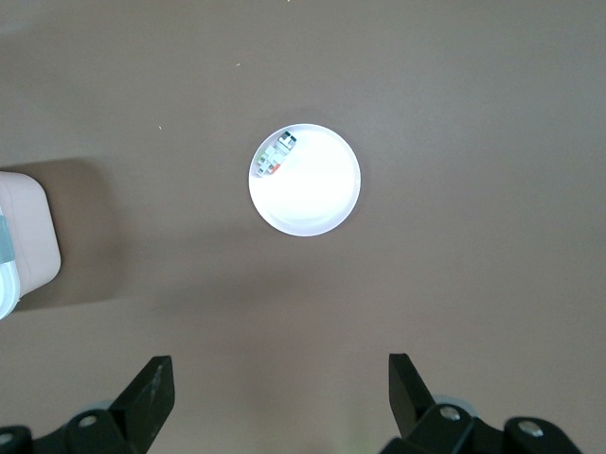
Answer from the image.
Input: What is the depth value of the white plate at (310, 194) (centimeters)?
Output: 62.1 cm
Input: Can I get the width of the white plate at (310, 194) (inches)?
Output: 7.2 in
